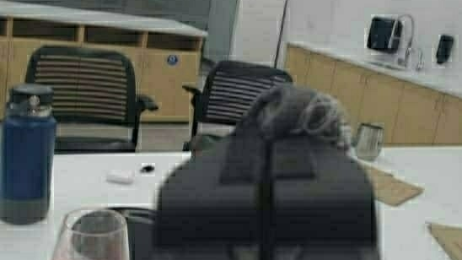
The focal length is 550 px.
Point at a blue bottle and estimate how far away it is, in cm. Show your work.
Location: (29, 131)
Endpoints: (21, 223), (32, 84)
Apparent size = √((32 - 21)² + (223 - 84)²) = 139 px
Real size ≈ 24.6 cm
Distance from the camera = focal length · real size / apparent size = 550 · 24.6 / 139 = 97.3 cm
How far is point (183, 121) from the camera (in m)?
4.59
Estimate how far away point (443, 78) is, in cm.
425.9
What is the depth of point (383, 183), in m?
1.42
